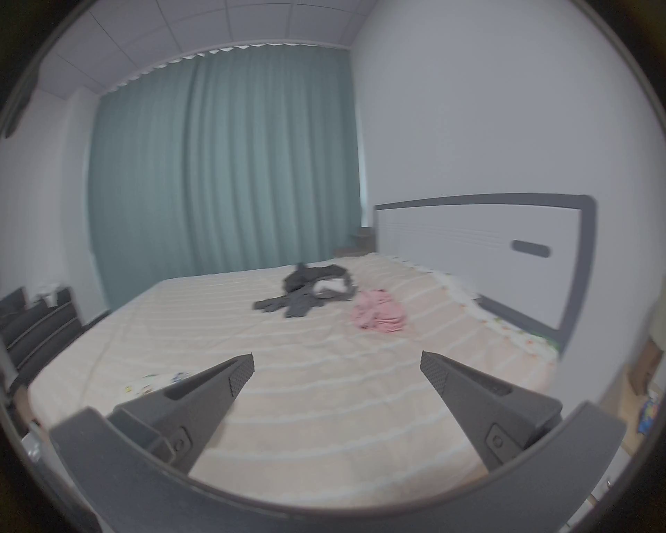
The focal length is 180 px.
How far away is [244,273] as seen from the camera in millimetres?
1327

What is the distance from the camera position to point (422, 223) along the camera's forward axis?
38.12 inches

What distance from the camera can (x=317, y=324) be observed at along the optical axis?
614 millimetres

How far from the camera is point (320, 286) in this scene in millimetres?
757

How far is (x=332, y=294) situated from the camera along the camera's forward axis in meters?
0.767

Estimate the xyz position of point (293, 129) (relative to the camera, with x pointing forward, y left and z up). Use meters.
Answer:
(1.445, 0.374, 1.312)

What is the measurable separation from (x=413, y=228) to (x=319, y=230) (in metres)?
0.985

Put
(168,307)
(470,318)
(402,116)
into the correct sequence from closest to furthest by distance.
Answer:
(470,318)
(168,307)
(402,116)

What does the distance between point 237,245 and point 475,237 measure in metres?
1.787

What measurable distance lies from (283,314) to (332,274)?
0.272 meters

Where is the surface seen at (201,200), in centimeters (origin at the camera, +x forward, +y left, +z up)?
(139.7, 123.4, 62.3)

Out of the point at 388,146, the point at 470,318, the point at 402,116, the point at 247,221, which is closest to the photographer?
the point at 470,318

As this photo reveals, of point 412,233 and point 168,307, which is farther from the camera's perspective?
point 412,233

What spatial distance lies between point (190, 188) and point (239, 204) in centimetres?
53.1

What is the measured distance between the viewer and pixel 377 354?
45.1cm

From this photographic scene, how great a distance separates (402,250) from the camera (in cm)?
120.4

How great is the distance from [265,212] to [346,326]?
55.51 inches

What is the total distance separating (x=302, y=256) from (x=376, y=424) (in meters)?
1.635

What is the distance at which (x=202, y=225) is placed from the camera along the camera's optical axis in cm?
145.8

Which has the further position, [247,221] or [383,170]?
[247,221]

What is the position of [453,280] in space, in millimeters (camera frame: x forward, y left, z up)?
(679, -515, -57)

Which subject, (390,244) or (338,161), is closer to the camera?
(390,244)

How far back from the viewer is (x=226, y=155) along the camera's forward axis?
135.8 cm
